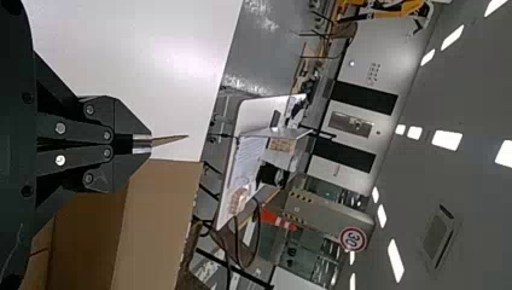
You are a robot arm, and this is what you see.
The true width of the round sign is 0.43 m.
